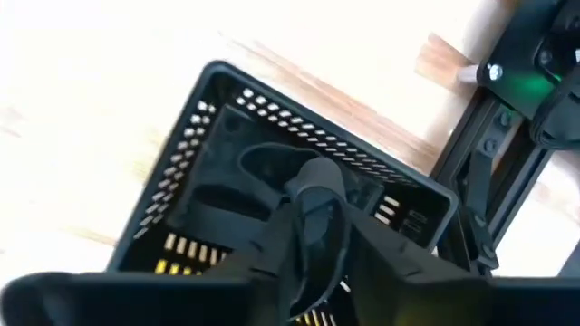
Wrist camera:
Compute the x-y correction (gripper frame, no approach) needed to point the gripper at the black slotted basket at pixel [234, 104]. left 4.4 cm; up 2.8 cm
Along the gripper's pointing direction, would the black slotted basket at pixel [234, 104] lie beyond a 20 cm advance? no
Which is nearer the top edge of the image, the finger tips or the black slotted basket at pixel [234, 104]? the black slotted basket at pixel [234, 104]
